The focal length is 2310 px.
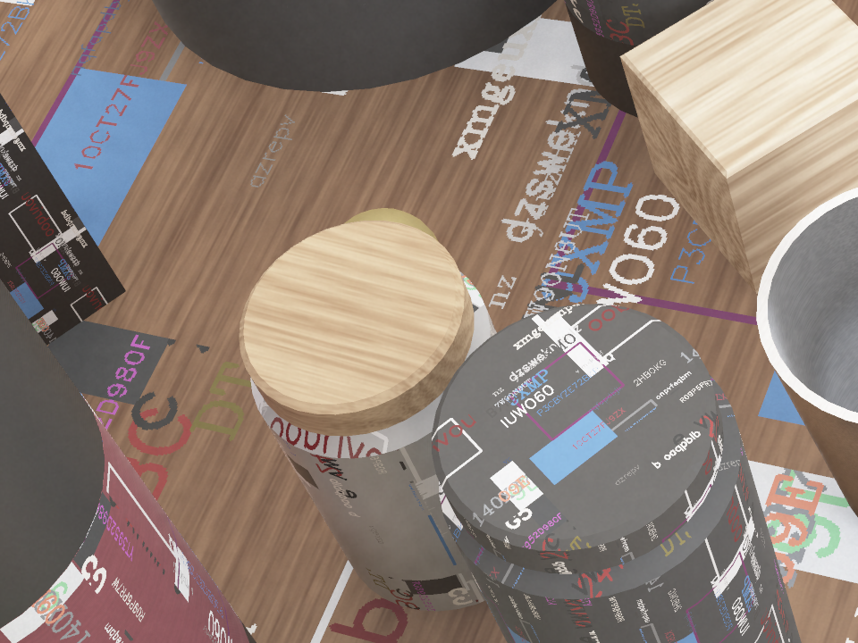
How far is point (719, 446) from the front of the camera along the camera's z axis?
1.779ft

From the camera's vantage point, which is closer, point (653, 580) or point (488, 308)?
point (653, 580)

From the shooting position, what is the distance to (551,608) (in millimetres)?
548

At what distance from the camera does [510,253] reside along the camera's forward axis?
77.4 cm

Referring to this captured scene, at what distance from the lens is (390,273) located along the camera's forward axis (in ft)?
2.074

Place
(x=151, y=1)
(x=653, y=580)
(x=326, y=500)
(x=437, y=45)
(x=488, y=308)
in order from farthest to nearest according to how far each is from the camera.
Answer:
(x=151, y=1) → (x=437, y=45) → (x=488, y=308) → (x=326, y=500) → (x=653, y=580)

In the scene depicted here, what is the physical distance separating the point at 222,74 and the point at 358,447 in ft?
0.886

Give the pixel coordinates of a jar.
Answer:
[605,487]

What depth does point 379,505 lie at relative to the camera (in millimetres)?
646

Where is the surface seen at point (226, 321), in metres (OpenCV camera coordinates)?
(-0.069, 0.000, 0.789)

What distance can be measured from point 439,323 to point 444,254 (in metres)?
0.023

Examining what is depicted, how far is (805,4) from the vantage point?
71.8cm

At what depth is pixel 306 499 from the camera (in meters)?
0.739

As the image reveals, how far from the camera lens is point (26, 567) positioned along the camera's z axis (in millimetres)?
544

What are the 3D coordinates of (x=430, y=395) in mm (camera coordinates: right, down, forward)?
(0, 20, 618)

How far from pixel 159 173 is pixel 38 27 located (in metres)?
0.101

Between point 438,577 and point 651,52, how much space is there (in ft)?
0.586

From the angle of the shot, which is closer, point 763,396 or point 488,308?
point 763,396
